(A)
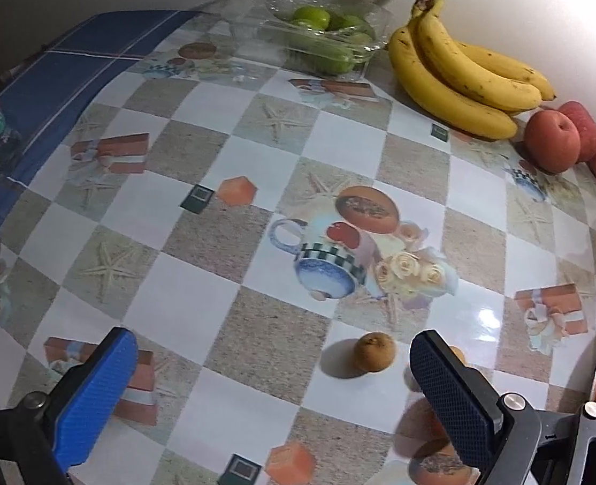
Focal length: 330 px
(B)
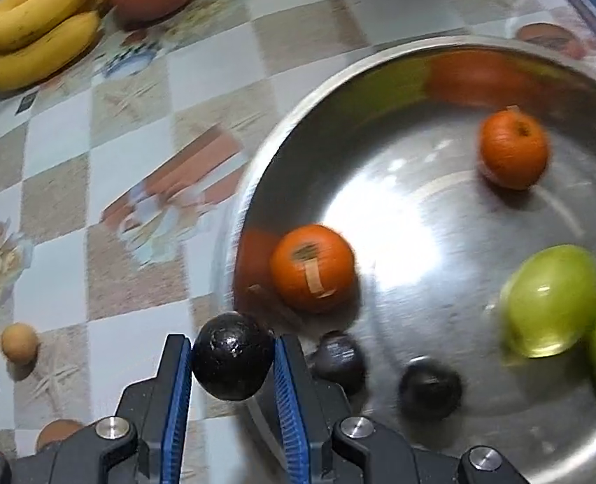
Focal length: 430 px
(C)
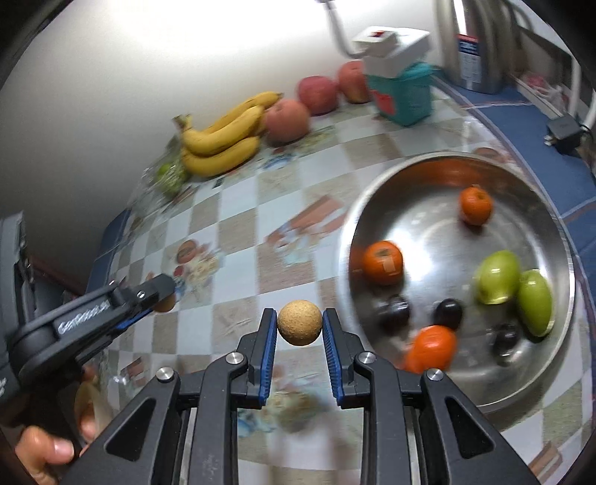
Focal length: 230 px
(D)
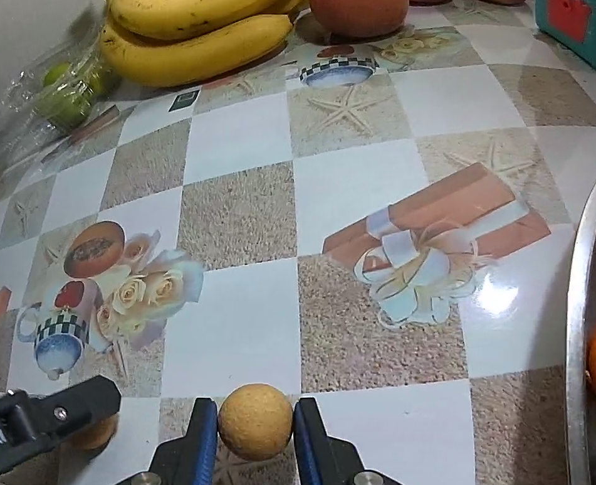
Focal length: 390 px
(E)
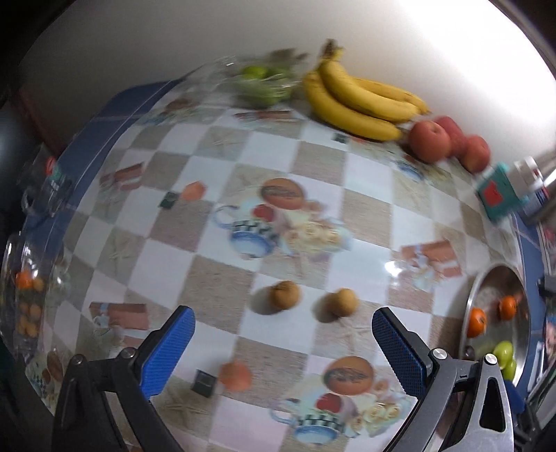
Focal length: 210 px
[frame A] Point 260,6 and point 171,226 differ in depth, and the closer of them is point 171,226.
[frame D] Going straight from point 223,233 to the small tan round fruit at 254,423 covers eleven centimetres.
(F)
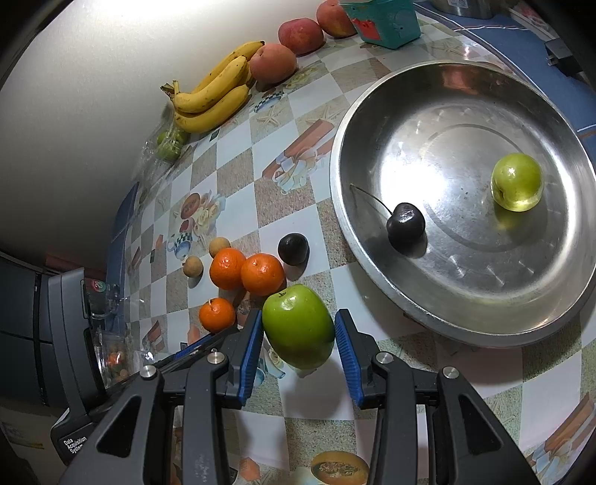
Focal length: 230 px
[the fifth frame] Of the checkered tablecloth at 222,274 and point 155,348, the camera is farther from the checkered tablecloth at 222,274.
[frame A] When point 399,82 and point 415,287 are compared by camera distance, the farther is point 399,82.
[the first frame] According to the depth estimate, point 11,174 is twenty-five centimetres from the camera.
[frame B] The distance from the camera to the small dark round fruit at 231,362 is eleven centimetres.
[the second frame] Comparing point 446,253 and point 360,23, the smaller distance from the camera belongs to point 446,253.
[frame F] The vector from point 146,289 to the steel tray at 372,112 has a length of forty-five centimetres.
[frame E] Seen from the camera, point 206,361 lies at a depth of seventeen centimetres.
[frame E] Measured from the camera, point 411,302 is nineteen centimetres away.
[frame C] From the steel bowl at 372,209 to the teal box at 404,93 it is eighteen centimetres.
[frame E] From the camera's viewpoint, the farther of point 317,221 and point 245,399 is point 317,221.
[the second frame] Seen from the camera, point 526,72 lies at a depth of nineteen centimetres.
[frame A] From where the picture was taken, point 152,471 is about sixteen centimetres away.
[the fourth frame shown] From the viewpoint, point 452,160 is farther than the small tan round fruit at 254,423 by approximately seven centimetres.
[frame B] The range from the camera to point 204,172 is twenty-four centimetres.
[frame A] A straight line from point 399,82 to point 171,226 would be thirty centimetres long.
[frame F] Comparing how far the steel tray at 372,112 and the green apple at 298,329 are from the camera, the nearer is the green apple.
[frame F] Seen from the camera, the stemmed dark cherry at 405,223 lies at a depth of fourteen centimetres.
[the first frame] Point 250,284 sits twenty-two centimetres from the camera.
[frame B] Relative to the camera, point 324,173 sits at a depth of twenty-one centimetres.
